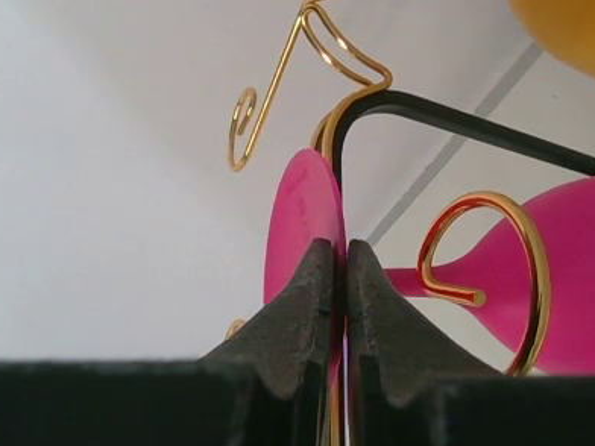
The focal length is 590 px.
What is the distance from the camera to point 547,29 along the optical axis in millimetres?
249

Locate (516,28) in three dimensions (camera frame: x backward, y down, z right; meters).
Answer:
(-0.550, -0.190, 0.214)

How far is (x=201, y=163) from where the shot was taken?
0.650 m

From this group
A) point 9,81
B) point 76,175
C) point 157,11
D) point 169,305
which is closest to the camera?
point 157,11

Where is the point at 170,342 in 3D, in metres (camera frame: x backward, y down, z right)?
(-0.944, 0.181, -0.193)

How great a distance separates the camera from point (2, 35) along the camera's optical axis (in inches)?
19.86

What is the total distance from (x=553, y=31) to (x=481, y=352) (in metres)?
0.369

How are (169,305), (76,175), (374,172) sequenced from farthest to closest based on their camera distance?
(169,305)
(374,172)
(76,175)

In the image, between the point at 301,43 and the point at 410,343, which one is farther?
the point at 301,43

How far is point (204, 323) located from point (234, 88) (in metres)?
0.447

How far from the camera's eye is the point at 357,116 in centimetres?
28.7

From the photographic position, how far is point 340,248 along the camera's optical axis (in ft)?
0.437

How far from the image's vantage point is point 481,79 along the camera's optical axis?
59.8 cm

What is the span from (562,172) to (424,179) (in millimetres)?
203

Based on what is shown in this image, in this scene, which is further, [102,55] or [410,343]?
[102,55]

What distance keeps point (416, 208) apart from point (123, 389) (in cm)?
66.6

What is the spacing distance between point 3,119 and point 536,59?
51.2cm

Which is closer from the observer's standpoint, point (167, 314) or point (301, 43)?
point (301, 43)

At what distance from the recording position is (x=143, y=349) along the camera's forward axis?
3.128 feet

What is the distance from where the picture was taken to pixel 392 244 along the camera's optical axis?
71.5cm

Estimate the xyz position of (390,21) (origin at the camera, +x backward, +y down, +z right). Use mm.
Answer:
(-534, -187, 87)

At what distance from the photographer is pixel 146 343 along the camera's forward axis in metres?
0.938

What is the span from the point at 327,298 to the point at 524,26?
206mm
